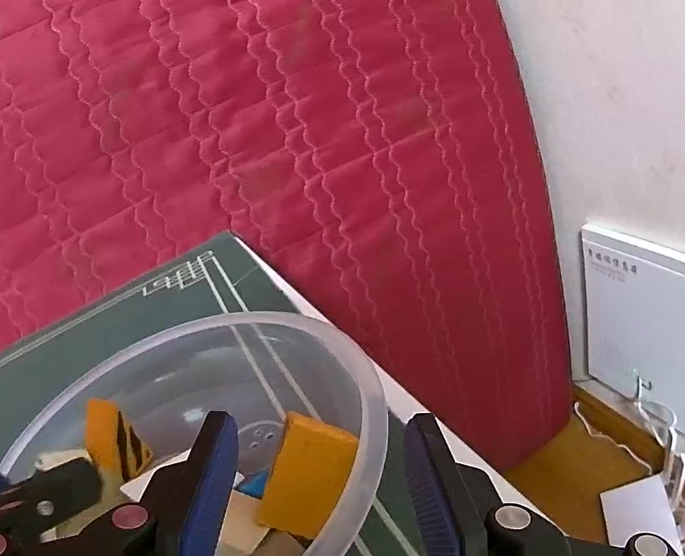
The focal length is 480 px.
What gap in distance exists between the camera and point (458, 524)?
0.251 feet

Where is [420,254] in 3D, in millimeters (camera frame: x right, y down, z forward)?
(109, -34, 672)

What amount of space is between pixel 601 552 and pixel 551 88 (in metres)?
0.732

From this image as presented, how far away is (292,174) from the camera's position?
1.889 ft

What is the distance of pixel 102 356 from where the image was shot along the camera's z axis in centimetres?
38.0

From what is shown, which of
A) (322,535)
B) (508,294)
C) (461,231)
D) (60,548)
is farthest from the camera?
(508,294)

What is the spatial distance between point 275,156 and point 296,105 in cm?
6.8

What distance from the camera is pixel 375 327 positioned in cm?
67.3

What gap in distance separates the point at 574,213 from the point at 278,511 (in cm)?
74.4

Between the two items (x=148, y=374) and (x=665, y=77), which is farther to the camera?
(x=665, y=77)

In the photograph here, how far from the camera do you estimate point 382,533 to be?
16.9cm

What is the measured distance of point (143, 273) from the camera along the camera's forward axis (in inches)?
21.13

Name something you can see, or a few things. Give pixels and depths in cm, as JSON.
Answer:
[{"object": "bowl", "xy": [362, 393], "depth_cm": 19.4}]

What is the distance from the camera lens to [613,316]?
0.746 meters

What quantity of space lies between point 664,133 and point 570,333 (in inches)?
18.46

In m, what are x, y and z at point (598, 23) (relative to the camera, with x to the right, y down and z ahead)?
(0.349, -0.344, 0.523)

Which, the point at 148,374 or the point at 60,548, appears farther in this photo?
the point at 148,374

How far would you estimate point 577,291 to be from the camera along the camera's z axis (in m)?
0.821
